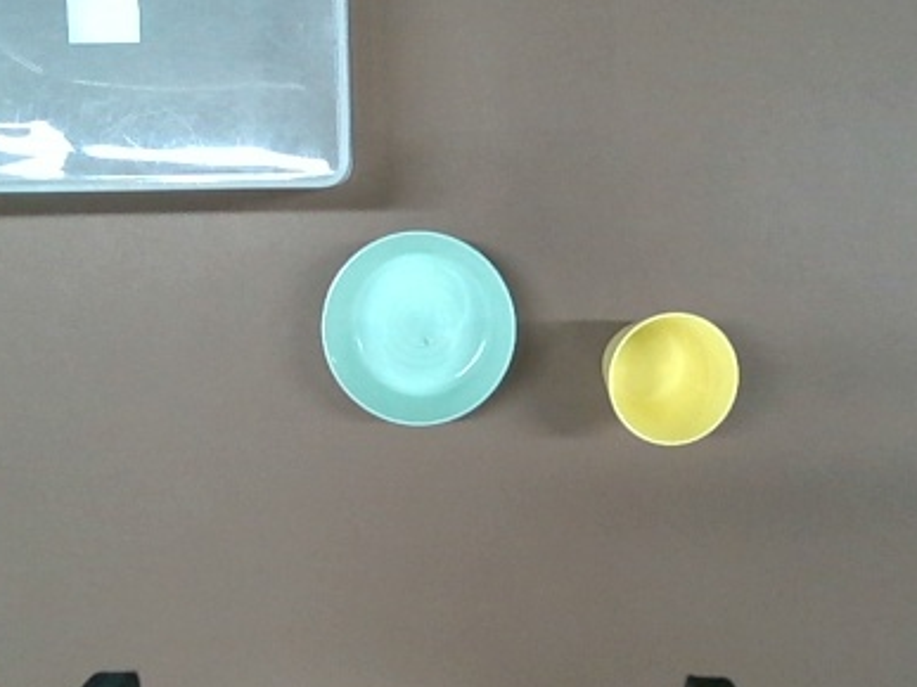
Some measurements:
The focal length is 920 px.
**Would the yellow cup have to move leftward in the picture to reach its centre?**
yes

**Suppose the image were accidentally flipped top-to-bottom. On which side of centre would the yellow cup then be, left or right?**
right

